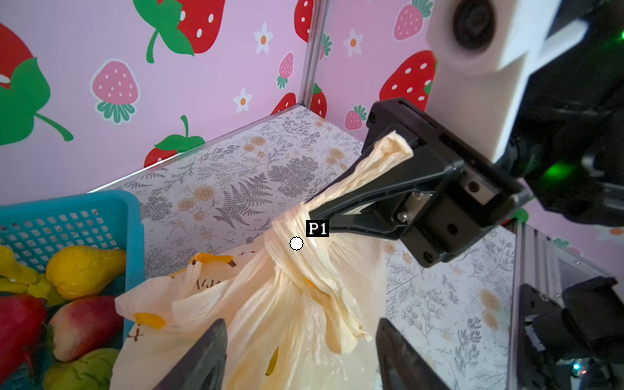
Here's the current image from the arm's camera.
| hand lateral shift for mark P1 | 0.002 metres to the left. |
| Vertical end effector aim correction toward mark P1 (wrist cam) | Up. |
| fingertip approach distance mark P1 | 0.033 metres. |
